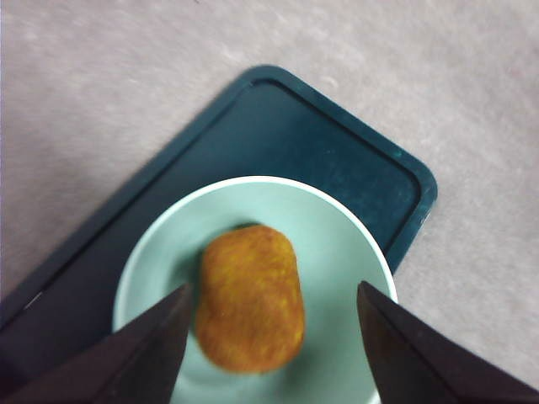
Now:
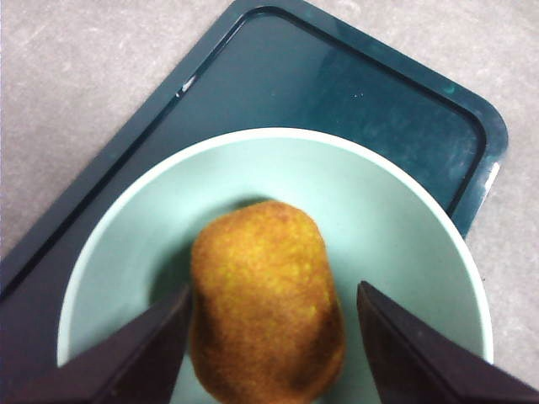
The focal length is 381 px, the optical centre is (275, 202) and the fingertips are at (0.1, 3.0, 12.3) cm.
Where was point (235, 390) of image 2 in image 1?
[227, 353]
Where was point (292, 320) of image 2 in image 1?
[270, 307]
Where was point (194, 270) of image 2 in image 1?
[203, 269]
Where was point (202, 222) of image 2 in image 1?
[211, 236]
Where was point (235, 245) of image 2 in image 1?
[234, 254]
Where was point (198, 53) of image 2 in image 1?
[212, 109]
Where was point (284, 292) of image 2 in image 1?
[266, 288]
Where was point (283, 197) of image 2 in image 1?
[270, 223]
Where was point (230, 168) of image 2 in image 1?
[235, 201]
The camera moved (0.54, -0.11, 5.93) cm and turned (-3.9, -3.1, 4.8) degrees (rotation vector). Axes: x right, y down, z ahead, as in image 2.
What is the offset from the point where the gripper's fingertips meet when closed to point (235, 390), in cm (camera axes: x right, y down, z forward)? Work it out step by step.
Same point in image 1: (227, 353)
Lens distortion: small
Corrected for the turn = (227, 353) rotated by (3.9, 3.1, -4.8) degrees = (260, 326)
Shift in y = 326 - 390 = -64 px
Pixels from centre = 326 - 202 = 124 px
Depth = (focal length * move down - pixels from centre * move ahead) / shift = (381 * (-0.11) - 124 * 5.93) / (-64) = (-41.91 - 735.32) / (-64) = -777.23 / (-64) = 12.1 cm
Right of the camera = (x - centre x) * depth / focal length = (235 - 275) * 12.1 / 381 = -1.3 cm
Down from the camera = (y - centre y) * depth / focal length = (390 - 202) * 12.1 / 381 = 6.0 cm
From the fingertips = (right, down, depth) - fingertips = (-1.3, 6.0, 12.1) - (0.1, 3.0, 12.3) = (-1.4, 3.0, -0.2) cm
If I closed now, would that point be between the fingertips? no
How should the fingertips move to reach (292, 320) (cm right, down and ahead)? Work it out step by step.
Same point in image 1: (270, 307)
Lens distortion: small
Corrected for the turn = (270, 307) rotated by (3.9, 3.1, -4.8) degrees = (298, 279)
Shift in y = 279 - 320 = -41 px
Pixels from centre = 279 - 202 = 77 px
Depth = (focal length * move down - pixels from centre * move ahead) / shift = (381 * (-0.11) - 77 * 5.93) / (-41) = (-41.91 - 456.61) / (-41) = -498.52 / (-41) = 12.2 cm
Right of the camera = (x - centre x) * depth / focal length = (292 - 275) * 12.2 / 381 = 0.5 cm
Down from the camera = (y - centre y) * depth / focal length = (320 - 202) * 12.2 / 381 = 3.8 cm
From the fingertips = (right, down, depth) - fingertips = (0.5, 3.8, 12.2) - (0.1, 3.0, 12.3) = (0.4, 0.8, -0.1) cm
If I closed now, would that point be between the fingertips? yes
